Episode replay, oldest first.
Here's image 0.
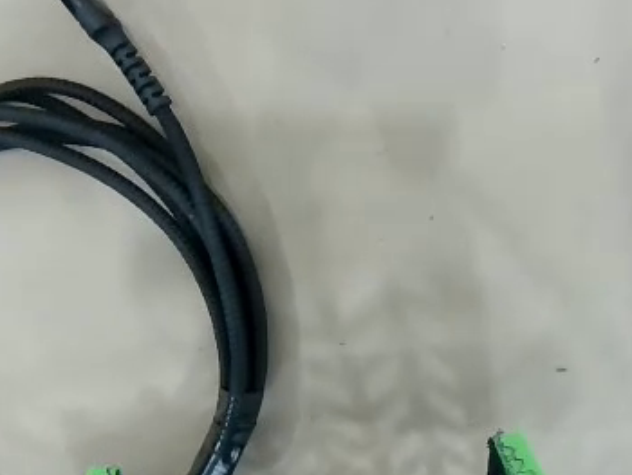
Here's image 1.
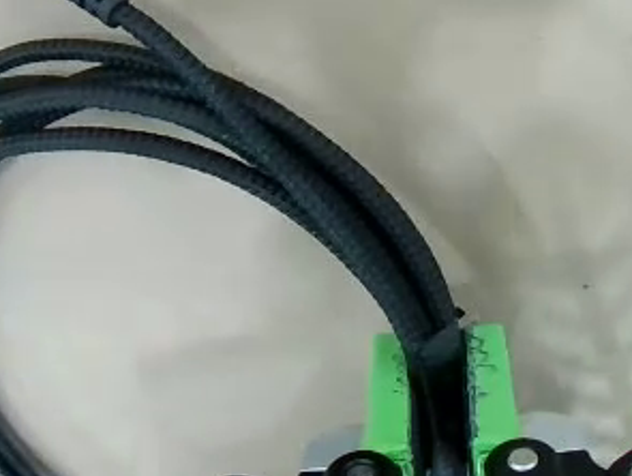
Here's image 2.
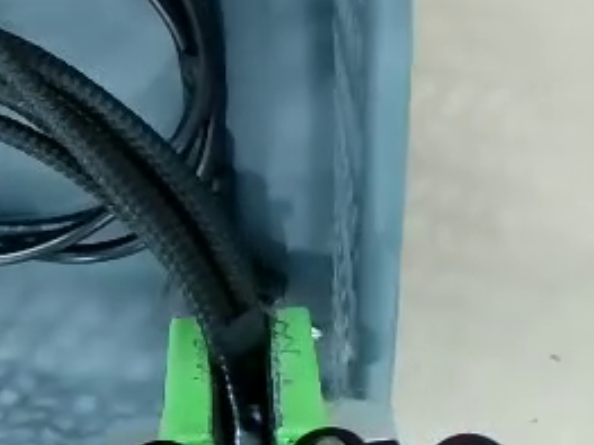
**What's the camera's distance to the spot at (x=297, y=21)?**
Somewhere near 10.0 in.

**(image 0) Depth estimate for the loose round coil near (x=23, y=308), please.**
Close to 7.4 in.

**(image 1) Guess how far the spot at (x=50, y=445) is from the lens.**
8.1 in, roughly.

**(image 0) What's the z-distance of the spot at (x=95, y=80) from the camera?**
Roughly 6.5 in from the viewpoint.

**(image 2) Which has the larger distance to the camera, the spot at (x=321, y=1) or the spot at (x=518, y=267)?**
The spot at (x=518, y=267) lies farther out.

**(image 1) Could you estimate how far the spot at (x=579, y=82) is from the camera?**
Around 5.5 in.

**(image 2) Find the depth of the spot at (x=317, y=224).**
Looks like 11.2 in.

